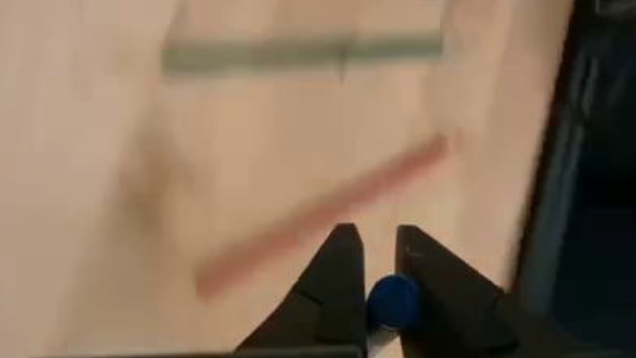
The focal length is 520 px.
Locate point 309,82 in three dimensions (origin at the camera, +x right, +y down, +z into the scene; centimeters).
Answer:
(-0.5, -5.1, 27.5)

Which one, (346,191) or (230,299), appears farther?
(346,191)

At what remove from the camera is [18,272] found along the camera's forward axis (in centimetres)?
22.9

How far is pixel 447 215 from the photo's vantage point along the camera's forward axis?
0.989ft

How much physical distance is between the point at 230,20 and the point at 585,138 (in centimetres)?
23.5

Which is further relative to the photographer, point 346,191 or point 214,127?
point 346,191

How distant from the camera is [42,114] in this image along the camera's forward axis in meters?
0.234

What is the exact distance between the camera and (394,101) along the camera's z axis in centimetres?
29.1

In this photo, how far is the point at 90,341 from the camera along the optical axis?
0.238 m

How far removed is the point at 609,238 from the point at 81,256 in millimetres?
315

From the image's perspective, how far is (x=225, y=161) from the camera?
0.260 metres

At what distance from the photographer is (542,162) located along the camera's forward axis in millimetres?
326

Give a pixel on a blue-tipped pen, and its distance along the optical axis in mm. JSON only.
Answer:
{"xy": [391, 302], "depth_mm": 88}

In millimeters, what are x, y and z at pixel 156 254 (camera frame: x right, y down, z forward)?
(-76, 35, 248)

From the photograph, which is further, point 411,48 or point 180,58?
point 411,48

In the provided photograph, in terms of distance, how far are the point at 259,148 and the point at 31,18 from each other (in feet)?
0.389

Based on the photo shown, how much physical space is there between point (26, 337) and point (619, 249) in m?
0.346

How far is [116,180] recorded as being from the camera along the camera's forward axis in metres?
0.243
